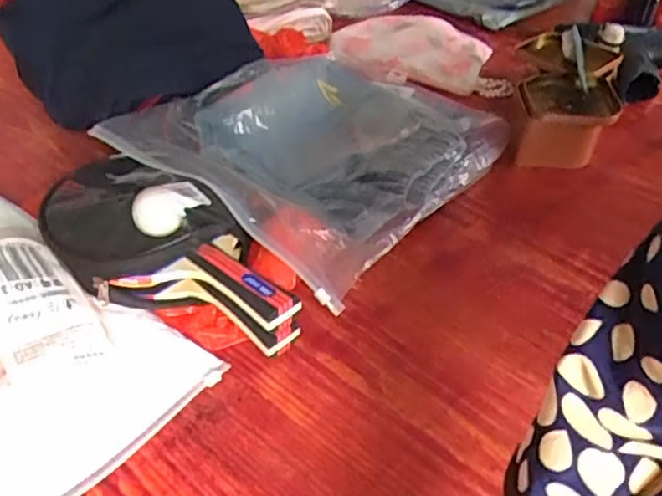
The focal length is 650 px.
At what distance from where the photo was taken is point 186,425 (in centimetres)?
45.7

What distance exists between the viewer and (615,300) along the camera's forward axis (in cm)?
26.9

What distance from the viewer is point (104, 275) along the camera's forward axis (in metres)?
0.490

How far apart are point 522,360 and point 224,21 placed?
18.18 inches

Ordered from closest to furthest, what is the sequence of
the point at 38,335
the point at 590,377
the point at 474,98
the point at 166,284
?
the point at 590,377 → the point at 38,335 → the point at 166,284 → the point at 474,98

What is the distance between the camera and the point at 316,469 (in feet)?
1.444

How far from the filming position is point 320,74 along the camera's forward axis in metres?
0.779

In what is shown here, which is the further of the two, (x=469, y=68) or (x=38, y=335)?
(x=469, y=68)

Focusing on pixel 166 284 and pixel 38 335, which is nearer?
pixel 38 335

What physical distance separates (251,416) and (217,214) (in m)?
0.166

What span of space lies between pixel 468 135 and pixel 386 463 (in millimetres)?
382

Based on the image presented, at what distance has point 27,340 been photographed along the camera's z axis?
42.9 cm

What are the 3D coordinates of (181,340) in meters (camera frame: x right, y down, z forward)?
(-0.115, 0.071, 0.496)

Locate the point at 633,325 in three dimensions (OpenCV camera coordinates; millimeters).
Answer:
(121, 31, 258)

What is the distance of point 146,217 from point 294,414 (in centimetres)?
19.2

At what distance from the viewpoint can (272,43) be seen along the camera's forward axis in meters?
0.896

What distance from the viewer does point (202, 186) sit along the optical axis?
21.60 inches

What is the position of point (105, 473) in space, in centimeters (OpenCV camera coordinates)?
(-14.7, 14.7, 42.3)

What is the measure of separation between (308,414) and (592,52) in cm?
64.4

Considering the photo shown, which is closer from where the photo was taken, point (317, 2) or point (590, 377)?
point (590, 377)

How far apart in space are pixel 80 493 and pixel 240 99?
16.09 inches

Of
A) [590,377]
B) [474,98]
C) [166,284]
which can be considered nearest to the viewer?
[590,377]

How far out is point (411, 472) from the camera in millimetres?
444
